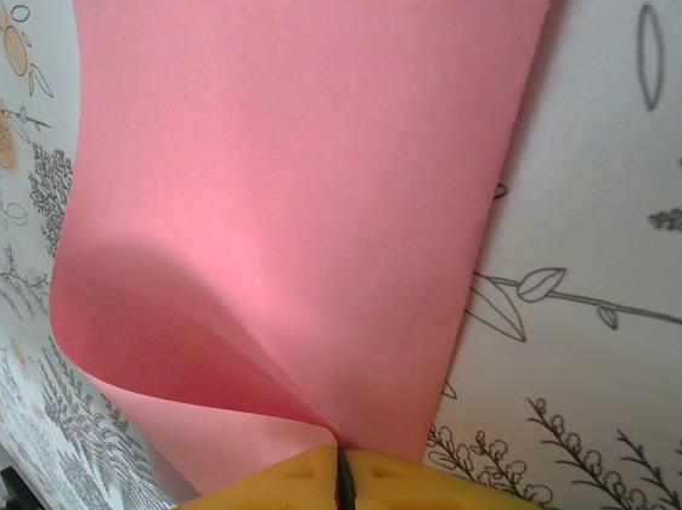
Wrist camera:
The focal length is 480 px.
> left/right + up/down from the tool axis to the pink paper sheet seen at column 292, row 153
a) left by 9 millimeters / up by 60 millimeters
b) left by 9 millimeters / down by 60 millimeters
a
